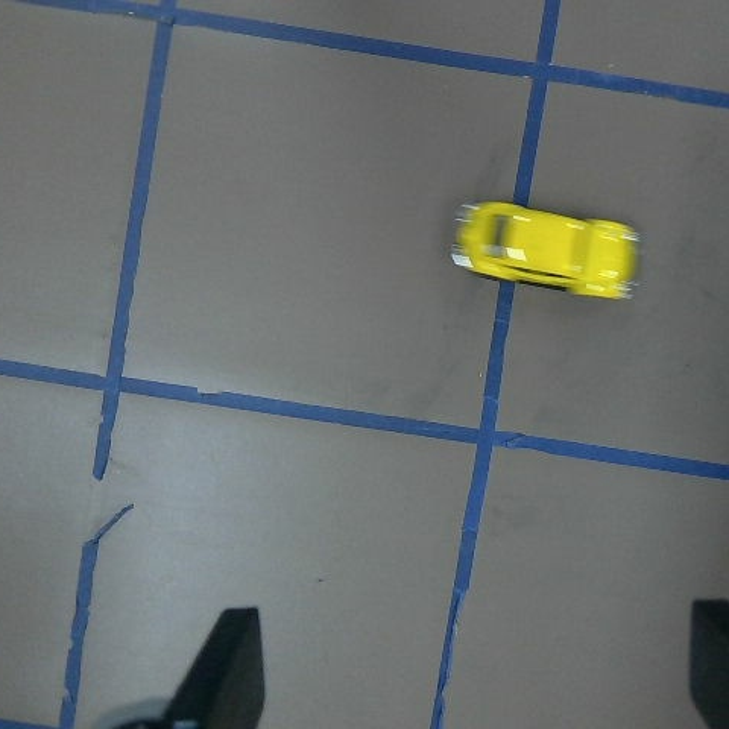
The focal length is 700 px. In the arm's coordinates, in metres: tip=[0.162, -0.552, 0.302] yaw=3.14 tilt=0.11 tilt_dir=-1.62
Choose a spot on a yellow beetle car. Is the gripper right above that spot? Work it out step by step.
Yellow beetle car: pixel (504, 242)
Spot straight below the gripper: (438, 462)
Gap right in the picture ~ 0.045 m
Gap up in the picture ~ 0.139 m
Picture right, in the arm's axes = (cos(yaw), sin(yaw)) = (cos(3.14), sin(3.14)) = (-1.000, 0.002)
Picture up, in the arm's axes = (-sin(yaw), cos(yaw)) = (-0.002, -1.000)
Move = gap right * picture right + gap up * picture up = 0.045 * (-1.000, 0.002) + 0.139 * (-0.002, -1.000) = (-0.045, -0.139) m
Goal = tip + move = (0.162, -0.552) + (-0.045, -0.139) = (0.117, -0.691) m
Length of the move = sqrt((-0.045)**2 + (-0.139)**2) = 0.146 m
Lined up (within 0.02 m)? 0.146 >= 0.02, so no
